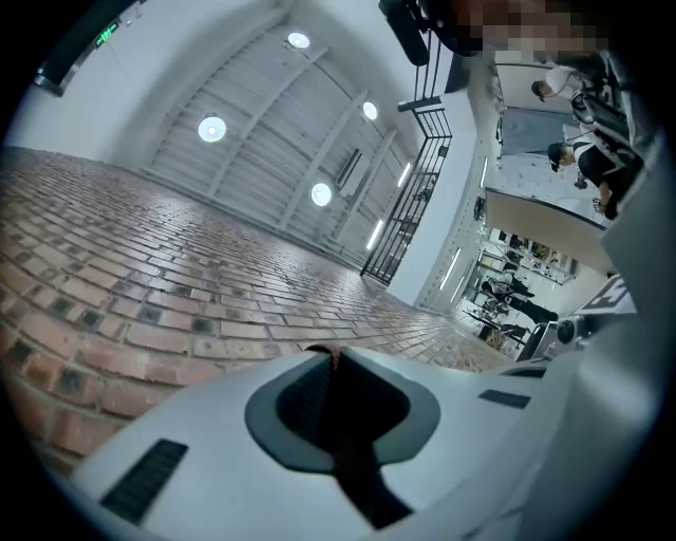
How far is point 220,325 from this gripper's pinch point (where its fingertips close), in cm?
34.8

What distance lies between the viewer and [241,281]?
0.558 meters

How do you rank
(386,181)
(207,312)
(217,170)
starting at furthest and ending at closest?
(386,181) > (217,170) > (207,312)

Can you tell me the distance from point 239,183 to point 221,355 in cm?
411.3

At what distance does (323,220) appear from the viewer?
4.833m

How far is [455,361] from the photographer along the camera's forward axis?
810 mm

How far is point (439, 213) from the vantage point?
9.356 feet

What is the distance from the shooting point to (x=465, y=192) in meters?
2.654

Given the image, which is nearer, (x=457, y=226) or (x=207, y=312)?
(x=207, y=312)

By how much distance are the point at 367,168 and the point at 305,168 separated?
217.9 centimetres

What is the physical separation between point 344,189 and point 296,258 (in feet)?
12.640

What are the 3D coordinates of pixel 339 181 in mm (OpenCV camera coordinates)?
(50, -2675, 4564)

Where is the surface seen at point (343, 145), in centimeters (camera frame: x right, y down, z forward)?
(17.9, -374.6, 416.0)

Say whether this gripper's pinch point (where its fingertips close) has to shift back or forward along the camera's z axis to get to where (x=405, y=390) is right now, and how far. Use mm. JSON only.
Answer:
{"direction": "back", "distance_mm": 53}

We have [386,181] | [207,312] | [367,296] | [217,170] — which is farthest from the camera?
[386,181]

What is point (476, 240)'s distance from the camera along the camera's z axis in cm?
281.2

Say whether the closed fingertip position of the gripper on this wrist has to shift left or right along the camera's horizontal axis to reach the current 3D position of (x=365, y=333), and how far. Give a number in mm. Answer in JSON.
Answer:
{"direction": "right", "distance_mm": 121}

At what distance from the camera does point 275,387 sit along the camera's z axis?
0.061m

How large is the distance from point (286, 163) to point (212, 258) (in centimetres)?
404.2

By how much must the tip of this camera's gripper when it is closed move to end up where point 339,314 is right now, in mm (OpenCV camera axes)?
(0, 179, 656)

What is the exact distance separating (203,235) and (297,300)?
0.733 metres

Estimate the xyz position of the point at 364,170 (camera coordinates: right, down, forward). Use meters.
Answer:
(0.905, -3.258, 4.818)

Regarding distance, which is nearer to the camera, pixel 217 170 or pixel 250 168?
pixel 217 170

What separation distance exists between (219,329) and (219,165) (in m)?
4.036

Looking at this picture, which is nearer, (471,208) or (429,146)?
(471,208)

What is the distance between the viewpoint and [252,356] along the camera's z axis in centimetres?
28.2

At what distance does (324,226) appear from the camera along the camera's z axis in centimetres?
494.2
